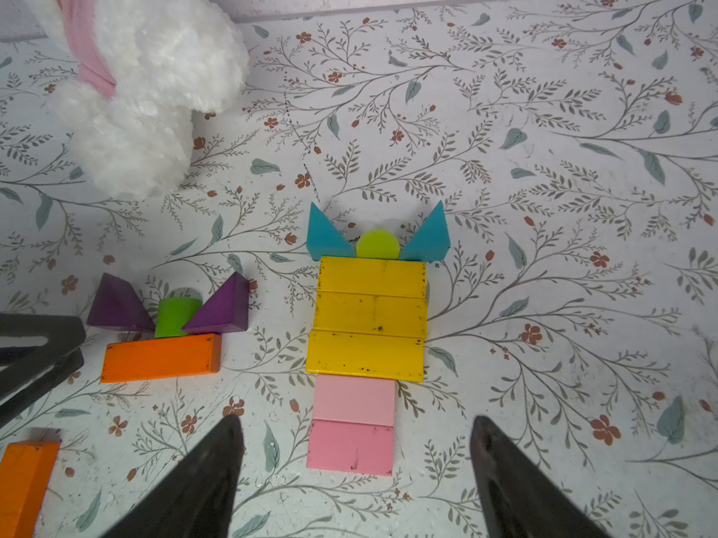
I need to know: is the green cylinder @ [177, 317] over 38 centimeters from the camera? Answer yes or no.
No.

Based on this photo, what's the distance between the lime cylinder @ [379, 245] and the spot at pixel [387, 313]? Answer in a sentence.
The actual distance between the lime cylinder @ [379, 245] and the spot at pixel [387, 313] is close to 5.2 centimeters.

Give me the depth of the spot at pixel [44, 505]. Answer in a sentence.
The spot at pixel [44, 505] has a depth from the camera of 22.5 centimeters.

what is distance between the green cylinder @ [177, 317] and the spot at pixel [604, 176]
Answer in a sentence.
Going straight from the green cylinder @ [177, 317] to the spot at pixel [604, 176] covers 40.7 centimeters.

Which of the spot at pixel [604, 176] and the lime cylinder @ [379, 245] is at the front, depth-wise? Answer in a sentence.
Looking at the spot at pixel [604, 176] and the lime cylinder @ [379, 245], what sits nearer the lens is the lime cylinder @ [379, 245].

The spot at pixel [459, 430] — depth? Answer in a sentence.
From the lens, the spot at pixel [459, 430] is about 22.8 centimeters away.

